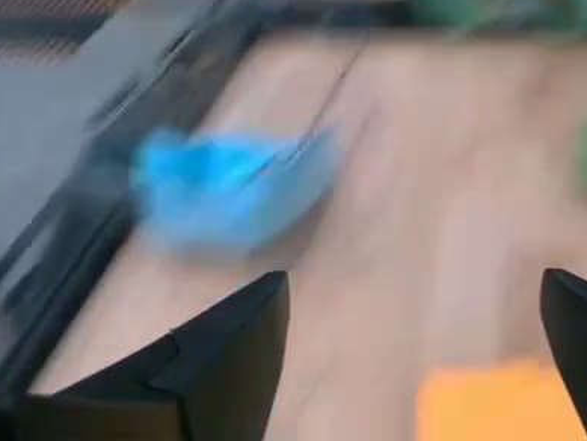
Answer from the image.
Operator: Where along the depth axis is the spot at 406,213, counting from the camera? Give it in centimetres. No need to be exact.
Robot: Maybe 38 cm.
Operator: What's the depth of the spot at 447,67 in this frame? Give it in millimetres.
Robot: I'd say 486 mm.
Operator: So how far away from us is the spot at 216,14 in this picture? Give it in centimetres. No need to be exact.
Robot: Close to 62 cm.
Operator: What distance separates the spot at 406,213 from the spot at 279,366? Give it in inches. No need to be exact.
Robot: It comes to 12 in.
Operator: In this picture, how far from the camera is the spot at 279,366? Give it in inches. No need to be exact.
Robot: 4 in.
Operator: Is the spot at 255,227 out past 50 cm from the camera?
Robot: no
